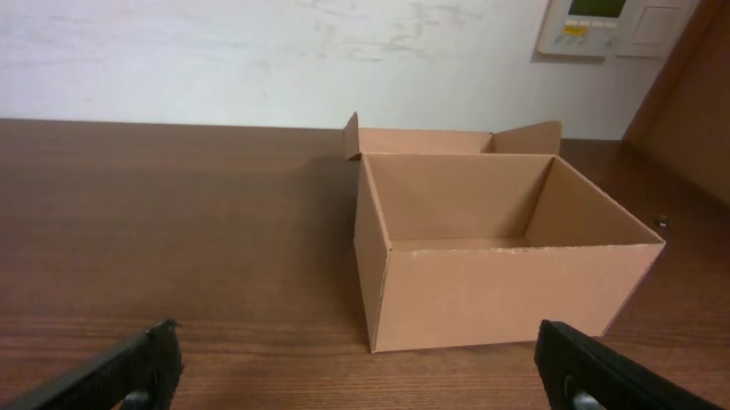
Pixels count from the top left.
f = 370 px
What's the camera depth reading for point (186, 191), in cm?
44.3
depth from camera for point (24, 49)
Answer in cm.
52.0
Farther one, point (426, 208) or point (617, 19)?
point (617, 19)
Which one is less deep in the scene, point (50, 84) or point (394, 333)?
point (394, 333)
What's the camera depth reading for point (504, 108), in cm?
62.1
